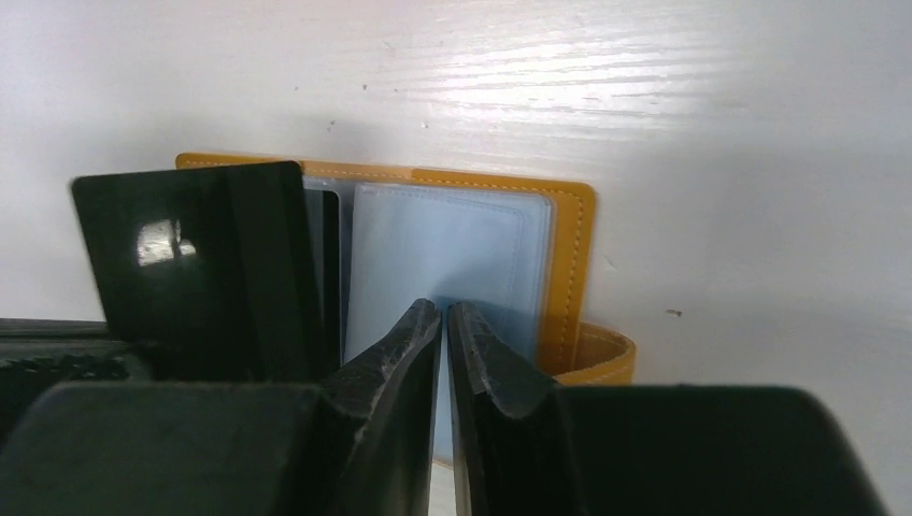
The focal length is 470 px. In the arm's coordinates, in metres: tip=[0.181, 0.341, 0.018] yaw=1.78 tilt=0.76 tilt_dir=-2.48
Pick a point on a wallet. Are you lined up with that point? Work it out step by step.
Wallet: pixel (584, 354)
Spot straight below the gripper: (444, 312)
Offset right in the picture ~ 0.043 m
Offset up in the picture ~ -0.008 m
Picture right, in the arm's axes = (cos(yaw), sin(yaw)) = (cos(1.78), sin(1.78)) = (-0.208, 0.978)
Picture up, in the arm's axes = (-sin(yaw), cos(yaw)) = (-0.978, -0.208)
Move = offset right * picture right + offset up * picture up = 0.043 * (-0.208, 0.978) + (-0.008) * (-0.978, -0.208) = (-0.001, 0.044) m
Target = tip + move = (0.181, 0.341) + (-0.001, 0.044) = (0.180, 0.385) m
Length of the move = sqrt((-0.001)**2 + 0.044**2) = 0.044 m
Lined up (within 0.02 m)? 0.044 >= 0.02, so no
